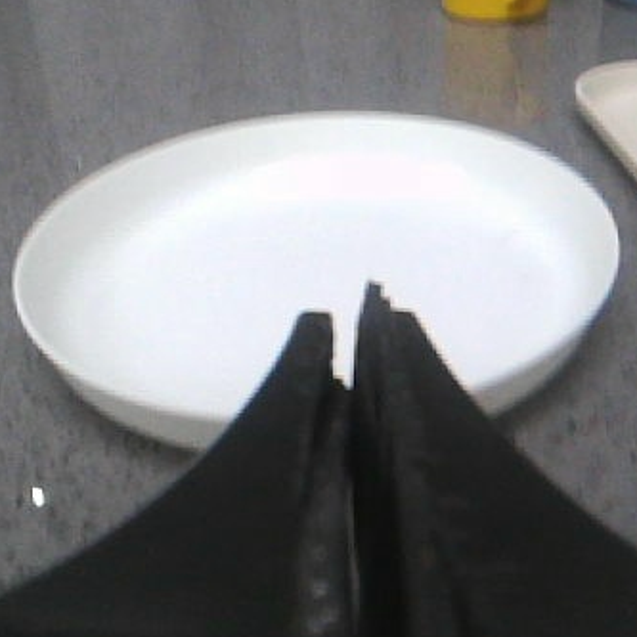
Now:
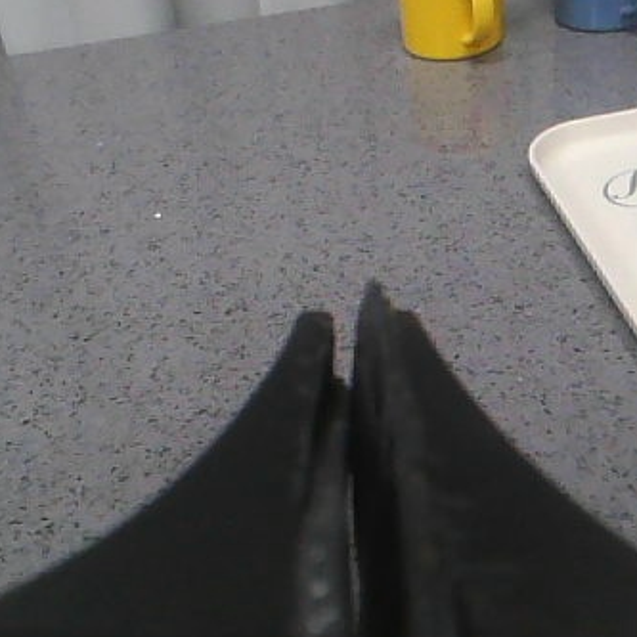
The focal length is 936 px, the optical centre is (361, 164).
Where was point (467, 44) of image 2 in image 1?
[510, 5]
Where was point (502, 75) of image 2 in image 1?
[545, 37]
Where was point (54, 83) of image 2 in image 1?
[71, 19]
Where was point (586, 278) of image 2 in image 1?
[636, 206]
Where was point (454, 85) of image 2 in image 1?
[493, 42]
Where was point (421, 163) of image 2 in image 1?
[455, 102]
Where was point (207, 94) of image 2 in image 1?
[230, 36]
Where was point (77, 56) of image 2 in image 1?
[99, 0]
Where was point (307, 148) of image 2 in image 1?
[331, 83]
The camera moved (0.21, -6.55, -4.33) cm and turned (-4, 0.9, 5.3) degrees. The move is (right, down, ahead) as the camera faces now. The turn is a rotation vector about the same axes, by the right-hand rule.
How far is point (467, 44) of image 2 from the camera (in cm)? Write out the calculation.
Match in image 1: (510, 5)
Lens distortion: small
With the camera's turn undone = (510, 5) rotated by (4, -0.9, -5.3) degrees = (479, -75)
Shift in y = -75 - 44 = -119 px
Pixels from centre = -75 - 164 = -239 px
Depth = (focal length * move down - pixels from centre * move ahead) / shift = (936 * (-6.55) - (-239) * (-4.33)) / (-119) = (-6130.8 - 1034.87) / (-119) = -7165.67 / (-119) = 60.2 cm
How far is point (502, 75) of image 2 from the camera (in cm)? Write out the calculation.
Match in image 1: (545, 37)
Lens distortion: small
With the camera's turn undone = (545, 37) rotated by (4, -0.9, -5.3) degrees = (516, -46)
Shift in y = -46 - 75 = -121 px
Pixels from centre = -46 - 164 = -210 px
Depth = (focal length * move down - pixels from centre * move ahead) / shift = (936 * (-6.55) - (-210) * (-4.33)) / (-121) = (-6130.8 - 909.3) / (-121) = -7040.1 / (-121) = 58.2 cm
